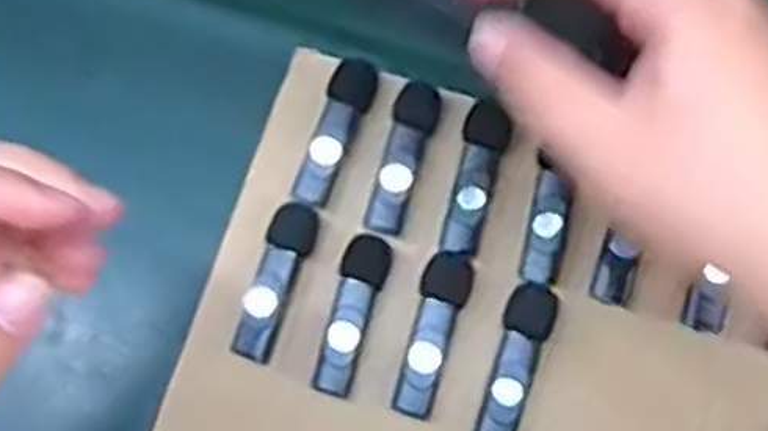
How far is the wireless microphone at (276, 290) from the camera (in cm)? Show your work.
Edges: (304, 204), (243, 357)
Real size parallel to the image plane: about 6.7 cm
Apparent size = sqrt((304 - 243)^2 + (357 - 204)^2) = 165 px
Focal length: about 1100 px
Depth = focal length * real size / apparent size = 1100 * 6.7 / 165 = 44.7 cm
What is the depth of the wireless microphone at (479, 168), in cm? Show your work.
Edges: (493, 100), (460, 254)
Real size parallel to the image plane: about 6.4 cm
Apparent size = sqrt((493 - 460)^2 + (254 - 100)^2) = 157 px
Depth = focal length * real size / apparent size = 1100 * 6.4 / 157 = 44.8 cm
